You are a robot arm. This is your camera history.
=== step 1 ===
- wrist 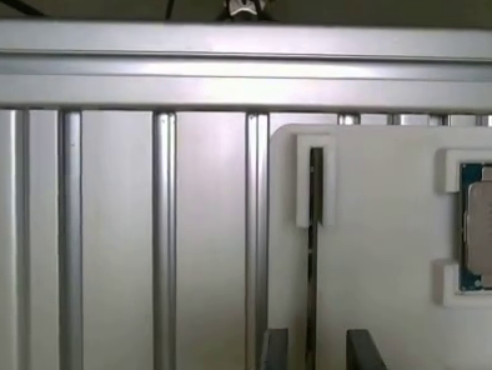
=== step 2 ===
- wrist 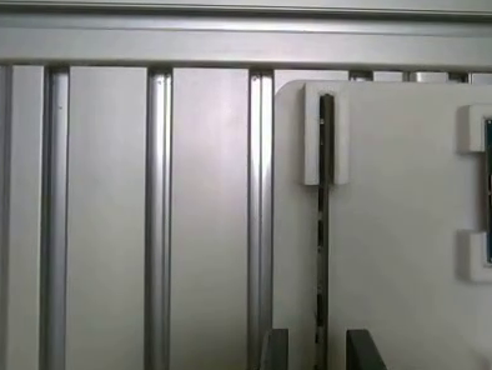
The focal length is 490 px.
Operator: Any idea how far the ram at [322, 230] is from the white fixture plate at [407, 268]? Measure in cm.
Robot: 3.6 centimetres.
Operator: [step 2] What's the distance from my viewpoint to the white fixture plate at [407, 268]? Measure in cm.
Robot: 18.1 centimetres.
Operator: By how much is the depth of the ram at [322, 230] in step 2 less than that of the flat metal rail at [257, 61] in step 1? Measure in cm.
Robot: 3.0 centimetres.
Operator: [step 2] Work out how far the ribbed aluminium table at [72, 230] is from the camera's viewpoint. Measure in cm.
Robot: 19.0 centimetres.
